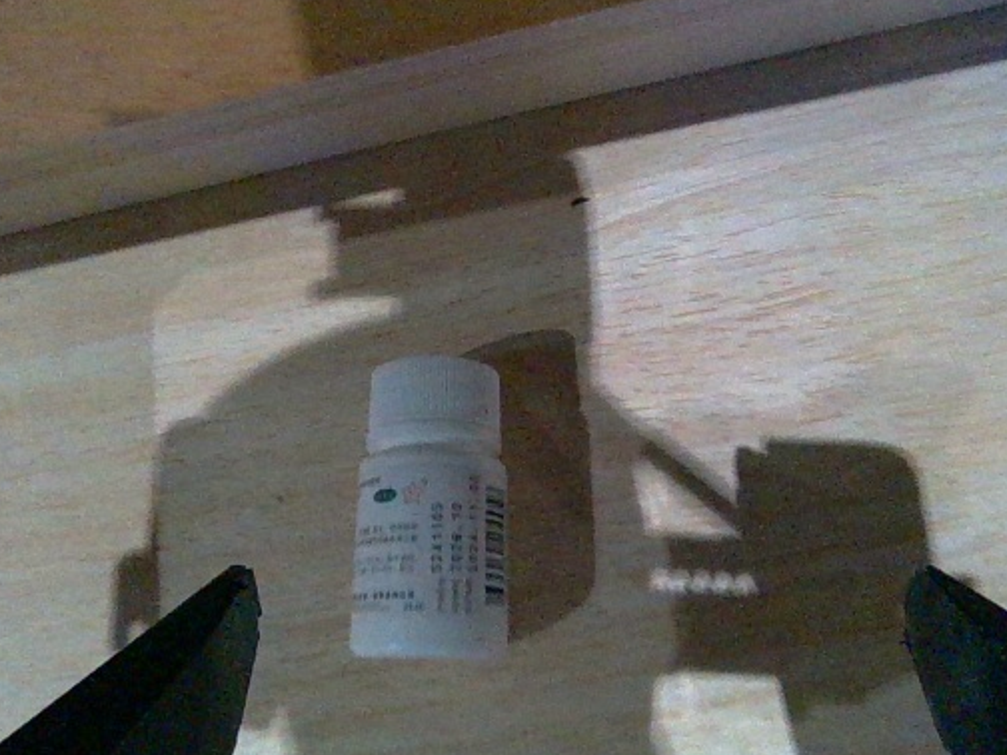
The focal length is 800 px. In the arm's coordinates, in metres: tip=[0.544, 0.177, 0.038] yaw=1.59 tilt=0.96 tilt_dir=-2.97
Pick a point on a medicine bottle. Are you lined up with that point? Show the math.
Medicine bottle: pixel (428, 588)
Spot straight below the gripper: (619, 665)
Offset right in the picture: about -0.032 m
Offset up in the picture: about 0.010 m
Picture right, in the arm's axes = (cos(yaw), sin(yaw)) = (cos(1.59), sin(1.59)) = (-0.019, 1.000)
Picture up, in the arm's axes = (-sin(yaw), cos(yaw)) = (-1.000, -0.019)
Move = offset right * picture right + offset up * picture up = -0.032 * (-0.019, 1.000) + 0.010 * (-1.000, -0.019) = (-0.009, -0.032) m
Target = tip + move = (0.544, 0.177) + (-0.009, -0.032) = (0.535, 0.145) m
Length of the move = sqrt((-0.009)^2 + (-0.032)^2) = 0.033 m
Lined up (within 0.02 m)? 0.033 >= 0.02, so no
